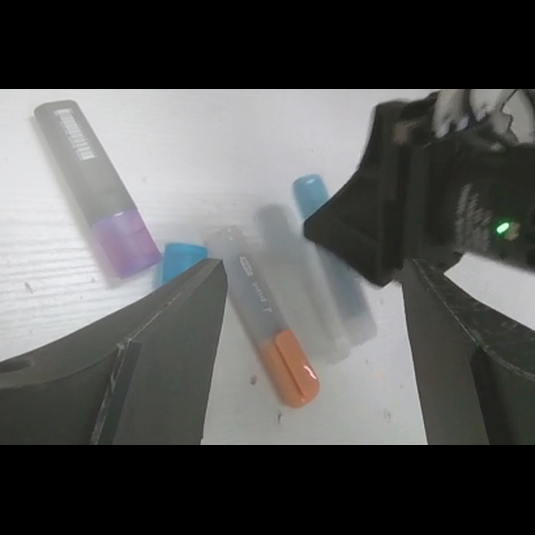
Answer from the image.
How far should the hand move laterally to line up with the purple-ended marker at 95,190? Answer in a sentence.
Measured left/right from the fingertips, the purple-ended marker at 95,190 sits 0.12 m to the left.
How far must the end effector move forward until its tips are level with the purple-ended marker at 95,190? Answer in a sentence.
To be level with the purple-ended marker at 95,190, the gripper must still advance 0.10 m.
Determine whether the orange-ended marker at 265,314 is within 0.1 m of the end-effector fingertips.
no
